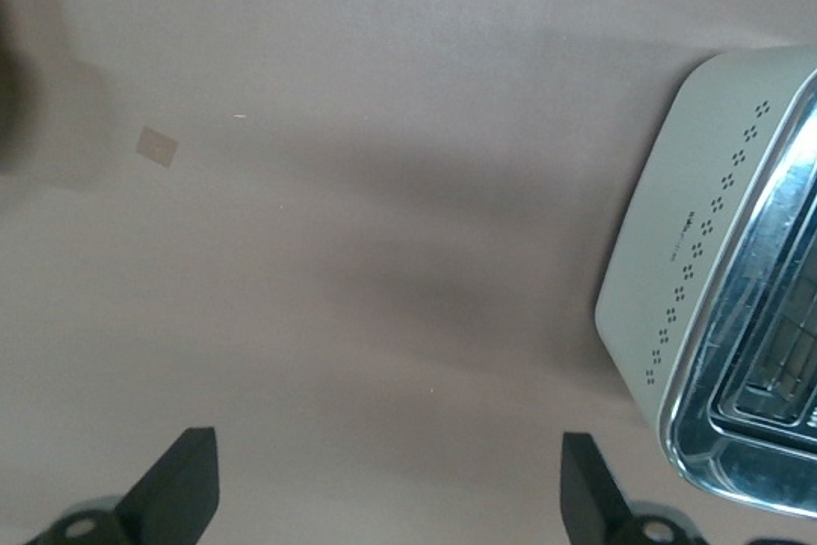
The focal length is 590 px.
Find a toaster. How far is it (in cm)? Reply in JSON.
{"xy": [754, 312], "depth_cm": 29.0}
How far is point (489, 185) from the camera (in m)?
0.462
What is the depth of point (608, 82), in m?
0.438
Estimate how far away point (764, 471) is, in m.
0.312
